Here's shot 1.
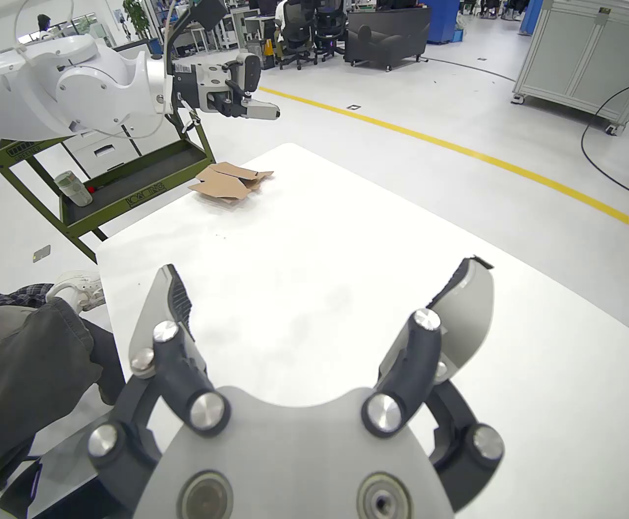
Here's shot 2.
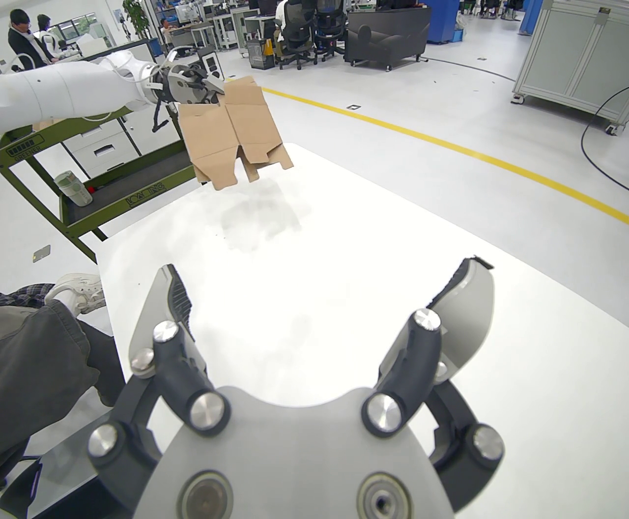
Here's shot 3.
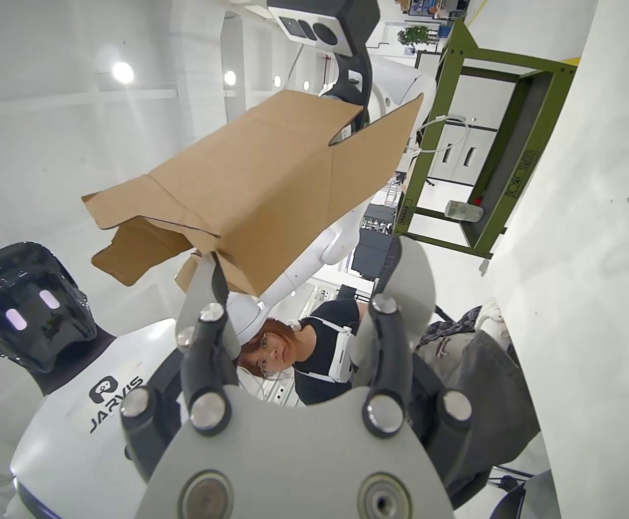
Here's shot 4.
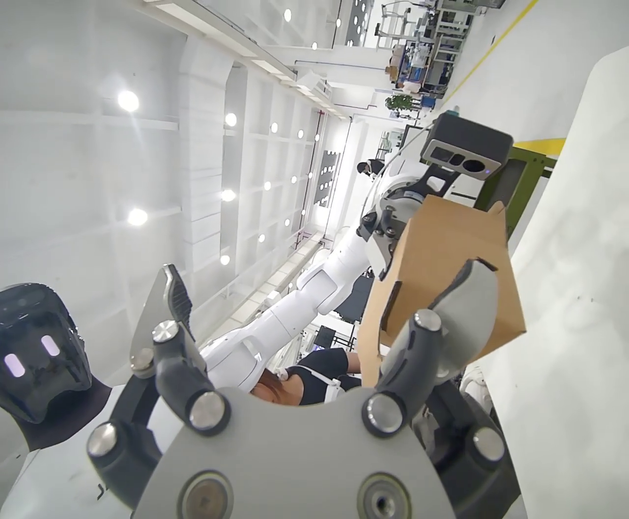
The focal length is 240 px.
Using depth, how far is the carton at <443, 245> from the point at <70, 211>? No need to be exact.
About 4.3 m.
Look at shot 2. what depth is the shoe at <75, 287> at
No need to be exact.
About 0.5 m.
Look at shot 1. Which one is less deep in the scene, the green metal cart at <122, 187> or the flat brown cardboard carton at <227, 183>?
The flat brown cardboard carton.
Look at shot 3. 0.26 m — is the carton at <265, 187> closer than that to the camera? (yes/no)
Yes.
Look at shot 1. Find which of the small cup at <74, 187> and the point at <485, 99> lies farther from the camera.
The point at <485, 99>.
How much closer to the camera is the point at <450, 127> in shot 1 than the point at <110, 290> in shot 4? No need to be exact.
1.7 m.
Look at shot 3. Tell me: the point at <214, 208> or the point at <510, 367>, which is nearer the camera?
The point at <214, 208>.
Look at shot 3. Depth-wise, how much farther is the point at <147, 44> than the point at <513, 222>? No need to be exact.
About 2.7 m.
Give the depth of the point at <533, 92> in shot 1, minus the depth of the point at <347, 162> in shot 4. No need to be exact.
-4.8 m.
